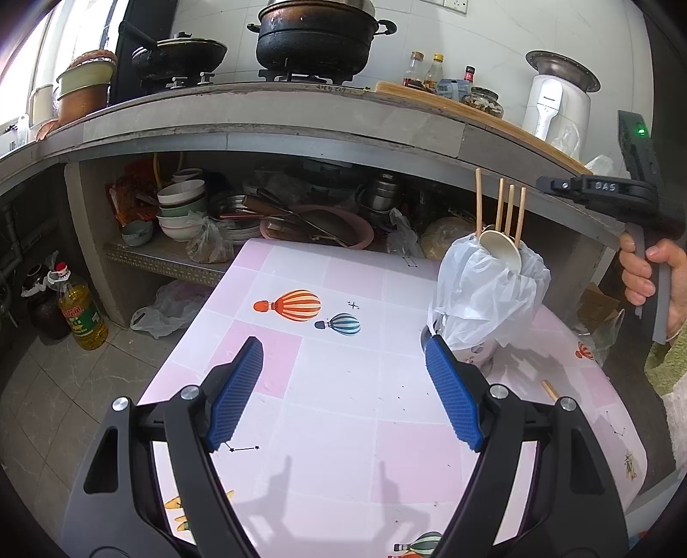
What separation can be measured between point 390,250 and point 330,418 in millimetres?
463

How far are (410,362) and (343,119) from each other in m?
0.339

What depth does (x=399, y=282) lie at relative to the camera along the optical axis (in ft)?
1.484

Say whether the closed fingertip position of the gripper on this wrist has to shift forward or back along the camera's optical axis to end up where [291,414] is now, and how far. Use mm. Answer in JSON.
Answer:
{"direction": "forward", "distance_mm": 109}

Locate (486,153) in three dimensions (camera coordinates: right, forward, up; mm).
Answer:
(208, 320, 176)

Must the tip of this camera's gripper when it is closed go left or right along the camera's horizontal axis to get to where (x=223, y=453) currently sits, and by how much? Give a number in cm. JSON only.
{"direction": "left", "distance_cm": 11.4}

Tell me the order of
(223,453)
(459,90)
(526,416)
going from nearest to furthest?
(526,416)
(223,453)
(459,90)

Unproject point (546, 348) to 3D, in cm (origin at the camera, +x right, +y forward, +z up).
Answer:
(37.1, 36.8, -13.9)

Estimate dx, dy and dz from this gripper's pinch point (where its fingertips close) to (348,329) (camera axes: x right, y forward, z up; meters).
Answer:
(0.004, 0.226, -0.042)

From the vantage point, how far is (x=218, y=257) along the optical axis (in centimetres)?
60.8

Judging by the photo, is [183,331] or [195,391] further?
[183,331]

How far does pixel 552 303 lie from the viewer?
0.516 m

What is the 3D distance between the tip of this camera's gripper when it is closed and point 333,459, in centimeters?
16.2

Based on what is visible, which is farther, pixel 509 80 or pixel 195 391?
pixel 509 80

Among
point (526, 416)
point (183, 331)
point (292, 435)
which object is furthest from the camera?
point (183, 331)

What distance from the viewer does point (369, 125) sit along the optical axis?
321mm

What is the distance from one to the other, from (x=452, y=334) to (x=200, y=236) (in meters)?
0.607

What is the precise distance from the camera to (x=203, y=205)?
64.3 cm

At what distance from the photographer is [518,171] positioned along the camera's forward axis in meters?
0.325

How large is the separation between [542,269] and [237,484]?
38.6 cm

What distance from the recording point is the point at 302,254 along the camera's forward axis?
18.10 inches

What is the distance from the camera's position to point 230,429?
0.236 feet

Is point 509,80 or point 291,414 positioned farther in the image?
point 509,80

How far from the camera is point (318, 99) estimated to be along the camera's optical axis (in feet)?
1.005

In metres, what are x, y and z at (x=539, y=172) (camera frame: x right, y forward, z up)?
(0.313, 0.319, 0.162)

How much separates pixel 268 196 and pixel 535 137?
2.163 ft

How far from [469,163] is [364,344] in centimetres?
30.0
